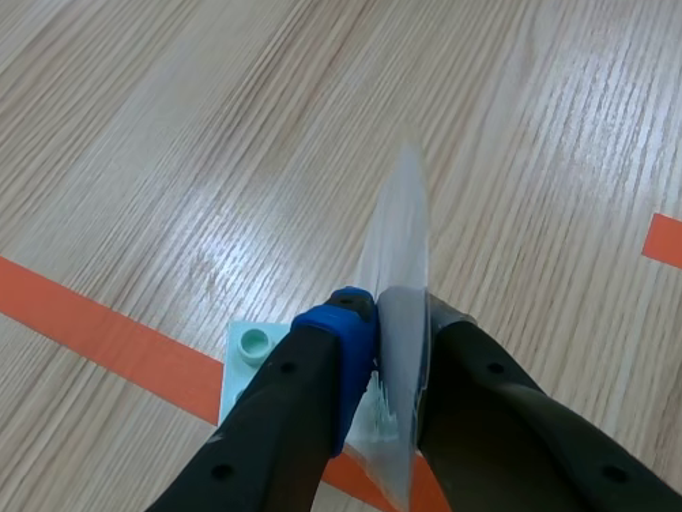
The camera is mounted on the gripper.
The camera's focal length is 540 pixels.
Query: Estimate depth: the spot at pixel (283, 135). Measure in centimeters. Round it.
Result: 24 cm
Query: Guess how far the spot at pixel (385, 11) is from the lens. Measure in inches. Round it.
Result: 11 in
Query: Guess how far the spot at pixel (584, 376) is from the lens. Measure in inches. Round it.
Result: 7 in
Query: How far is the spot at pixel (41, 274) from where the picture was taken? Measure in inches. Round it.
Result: 9 in
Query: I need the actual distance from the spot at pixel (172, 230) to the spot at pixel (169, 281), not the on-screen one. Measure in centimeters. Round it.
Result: 2 cm
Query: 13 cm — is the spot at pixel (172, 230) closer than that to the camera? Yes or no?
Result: no
